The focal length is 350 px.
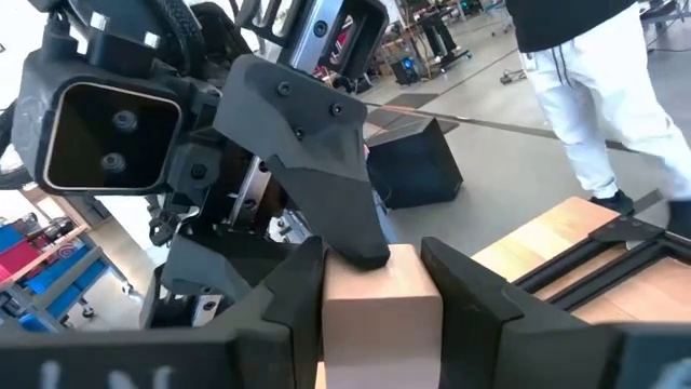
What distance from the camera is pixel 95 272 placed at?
10.249 feet

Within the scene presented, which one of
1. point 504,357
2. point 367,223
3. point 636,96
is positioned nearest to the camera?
point 504,357

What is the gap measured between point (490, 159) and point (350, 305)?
254.9 cm

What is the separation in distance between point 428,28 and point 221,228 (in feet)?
15.915

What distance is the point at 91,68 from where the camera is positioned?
0.129m

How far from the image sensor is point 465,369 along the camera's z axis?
7.7 centimetres

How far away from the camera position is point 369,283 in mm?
88

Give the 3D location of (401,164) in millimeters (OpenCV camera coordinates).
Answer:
(397, -186, 2277)

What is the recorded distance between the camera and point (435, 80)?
4.440 m

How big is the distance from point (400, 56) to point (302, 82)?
4.854 metres

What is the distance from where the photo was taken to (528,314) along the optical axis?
60 mm

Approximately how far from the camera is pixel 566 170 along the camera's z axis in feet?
6.167

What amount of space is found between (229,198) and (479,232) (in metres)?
1.844

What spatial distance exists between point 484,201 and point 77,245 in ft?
11.387

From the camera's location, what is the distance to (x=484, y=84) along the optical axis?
3714 mm

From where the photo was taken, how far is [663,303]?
401 mm

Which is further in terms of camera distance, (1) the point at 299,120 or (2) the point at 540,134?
(2) the point at 540,134

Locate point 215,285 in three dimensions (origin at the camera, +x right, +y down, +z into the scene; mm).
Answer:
(-52, 39, 145)

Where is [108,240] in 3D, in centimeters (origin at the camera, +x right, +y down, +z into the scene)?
(-271.8, 55.4, 405.7)

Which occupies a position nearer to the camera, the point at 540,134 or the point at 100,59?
the point at 100,59

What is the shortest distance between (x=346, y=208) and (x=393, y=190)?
231.3 cm

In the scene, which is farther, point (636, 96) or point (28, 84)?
point (636, 96)

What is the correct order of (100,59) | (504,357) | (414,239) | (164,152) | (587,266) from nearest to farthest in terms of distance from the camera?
(504,357), (100,59), (164,152), (587,266), (414,239)
